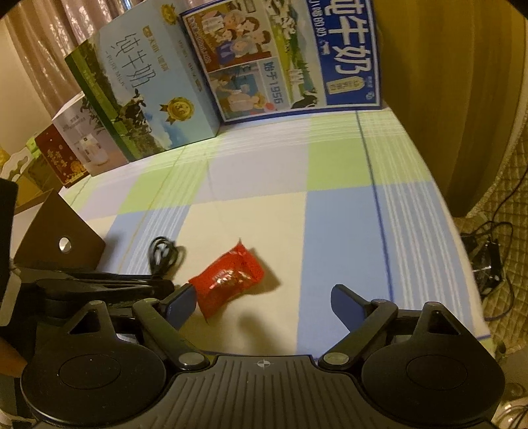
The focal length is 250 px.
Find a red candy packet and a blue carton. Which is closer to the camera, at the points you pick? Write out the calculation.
Red candy packet: at (229, 277), depth: about 19.8 cm
Blue carton: at (284, 56), depth: about 30.5 cm
Comparison: 19.8 < 30.5
Answer: red candy packet
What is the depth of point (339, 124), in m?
0.34
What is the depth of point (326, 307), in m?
0.19
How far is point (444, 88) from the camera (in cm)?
36.3
